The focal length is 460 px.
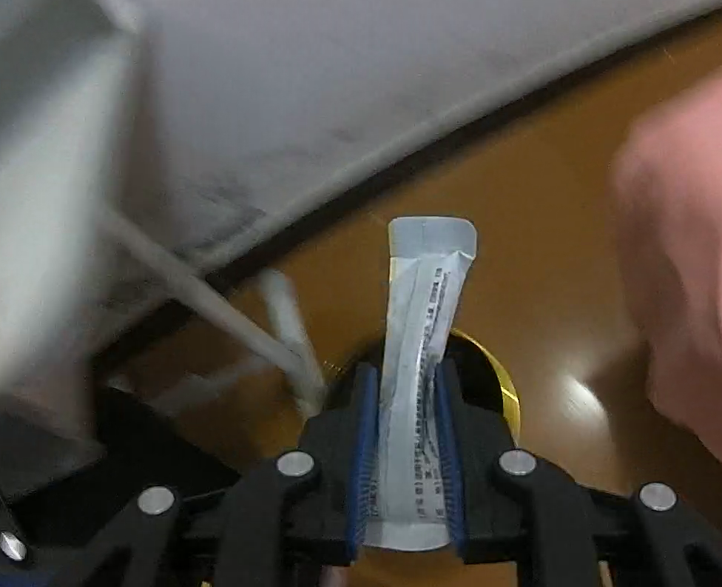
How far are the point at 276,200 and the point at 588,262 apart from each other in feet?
2.161

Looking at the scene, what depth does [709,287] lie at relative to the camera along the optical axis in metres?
0.330

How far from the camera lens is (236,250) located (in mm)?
1032

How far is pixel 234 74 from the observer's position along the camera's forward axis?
698mm

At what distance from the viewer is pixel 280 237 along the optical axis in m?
1.055

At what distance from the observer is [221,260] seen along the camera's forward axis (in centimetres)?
103.7

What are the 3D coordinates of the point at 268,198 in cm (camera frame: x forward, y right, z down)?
(95.4, -20.1, -20.2)

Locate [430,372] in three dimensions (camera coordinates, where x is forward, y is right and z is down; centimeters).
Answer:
(12.9, 2.0, 2.3)

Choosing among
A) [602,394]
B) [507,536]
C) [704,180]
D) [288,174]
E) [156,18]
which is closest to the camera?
[507,536]

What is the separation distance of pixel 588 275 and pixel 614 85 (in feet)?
1.872

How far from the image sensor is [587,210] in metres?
0.823

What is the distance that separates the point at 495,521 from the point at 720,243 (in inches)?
15.58

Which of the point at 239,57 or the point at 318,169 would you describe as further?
the point at 318,169

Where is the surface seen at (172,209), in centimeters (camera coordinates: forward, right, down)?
(87.9, -39.5, -17.0)

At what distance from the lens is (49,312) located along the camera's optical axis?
188 millimetres

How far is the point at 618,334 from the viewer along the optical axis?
69.3 centimetres

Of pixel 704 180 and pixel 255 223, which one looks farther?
pixel 255 223

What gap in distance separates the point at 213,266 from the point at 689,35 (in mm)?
1478

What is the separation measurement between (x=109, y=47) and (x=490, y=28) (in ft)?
2.327

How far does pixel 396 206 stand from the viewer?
3.385ft

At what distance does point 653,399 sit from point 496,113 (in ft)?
2.457

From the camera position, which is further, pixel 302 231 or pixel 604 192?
pixel 302 231

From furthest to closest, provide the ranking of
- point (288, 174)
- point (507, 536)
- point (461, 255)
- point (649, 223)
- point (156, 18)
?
point (288, 174) > point (156, 18) > point (649, 223) > point (461, 255) > point (507, 536)
